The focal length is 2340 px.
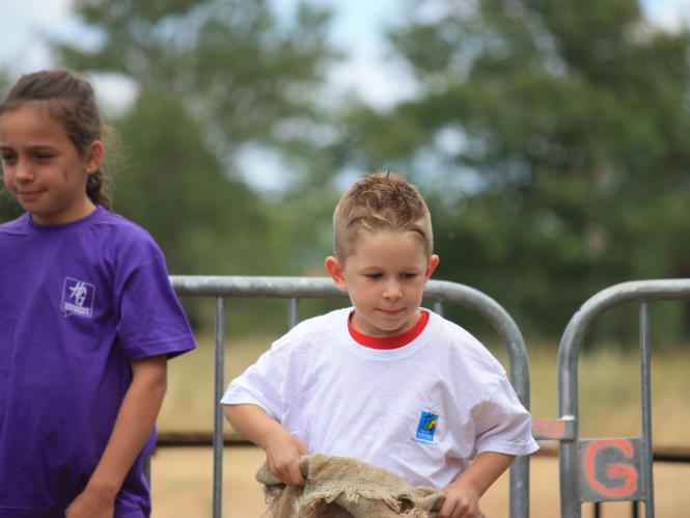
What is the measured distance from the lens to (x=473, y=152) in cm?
4577

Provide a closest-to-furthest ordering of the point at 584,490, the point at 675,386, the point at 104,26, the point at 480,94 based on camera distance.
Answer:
the point at 584,490
the point at 675,386
the point at 480,94
the point at 104,26

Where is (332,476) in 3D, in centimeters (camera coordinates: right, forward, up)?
(-3, 532, -49)

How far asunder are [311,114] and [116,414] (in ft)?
216

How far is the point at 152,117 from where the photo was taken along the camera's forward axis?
5271 cm

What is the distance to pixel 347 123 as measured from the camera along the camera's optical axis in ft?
156

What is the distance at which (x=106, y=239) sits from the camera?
5882 millimetres

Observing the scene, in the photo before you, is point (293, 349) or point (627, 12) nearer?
point (293, 349)

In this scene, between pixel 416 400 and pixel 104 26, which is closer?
pixel 416 400

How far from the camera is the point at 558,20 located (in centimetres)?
4458

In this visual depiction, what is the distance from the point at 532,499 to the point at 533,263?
93.9ft

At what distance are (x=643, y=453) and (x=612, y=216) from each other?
37.1 meters

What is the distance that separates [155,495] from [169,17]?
51039 millimetres

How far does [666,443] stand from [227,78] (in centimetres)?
4876

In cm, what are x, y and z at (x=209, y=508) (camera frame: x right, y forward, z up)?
(-92, 1589, -169)

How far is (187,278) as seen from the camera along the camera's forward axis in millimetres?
7545

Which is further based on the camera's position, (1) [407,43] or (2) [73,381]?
(1) [407,43]

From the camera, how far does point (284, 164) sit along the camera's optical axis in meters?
79.3

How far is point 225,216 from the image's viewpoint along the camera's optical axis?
56451 mm

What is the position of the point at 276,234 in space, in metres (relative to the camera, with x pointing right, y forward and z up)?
(-1.84, 63.10, 0.67)

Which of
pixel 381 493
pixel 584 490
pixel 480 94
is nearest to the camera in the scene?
pixel 381 493

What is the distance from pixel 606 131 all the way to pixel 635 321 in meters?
3.65

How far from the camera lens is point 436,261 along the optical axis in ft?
18.5
